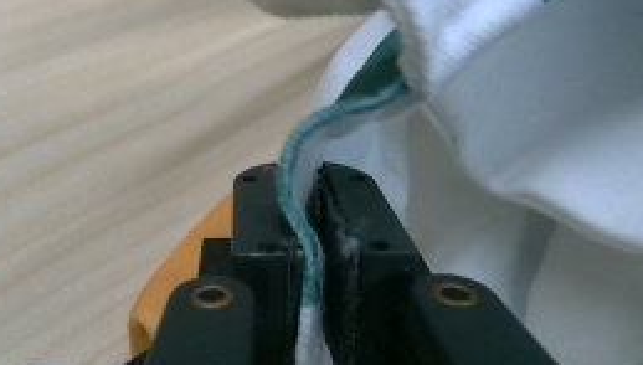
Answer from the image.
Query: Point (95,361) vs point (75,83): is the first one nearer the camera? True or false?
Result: True
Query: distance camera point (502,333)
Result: About 6.4 cm
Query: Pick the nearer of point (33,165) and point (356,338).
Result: Point (356,338)
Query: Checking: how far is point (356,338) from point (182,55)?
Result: About 15.2 cm
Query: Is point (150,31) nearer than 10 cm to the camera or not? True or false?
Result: False
